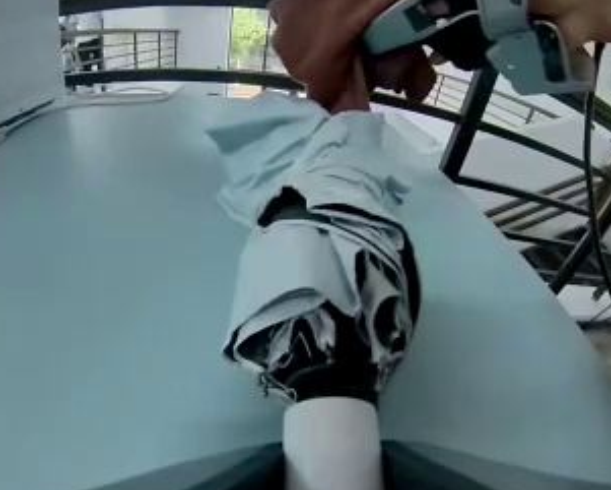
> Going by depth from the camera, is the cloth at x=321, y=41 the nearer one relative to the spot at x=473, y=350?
no
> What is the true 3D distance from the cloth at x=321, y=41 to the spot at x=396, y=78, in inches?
Around 2.9 inches, point to point.
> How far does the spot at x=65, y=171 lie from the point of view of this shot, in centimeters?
27.3 centimeters.
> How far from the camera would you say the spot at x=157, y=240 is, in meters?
That's 0.198 meters.
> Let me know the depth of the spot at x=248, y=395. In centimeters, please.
Maybe 11.8 centimeters.
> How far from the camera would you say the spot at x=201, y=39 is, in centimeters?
That's 536.7 centimeters.
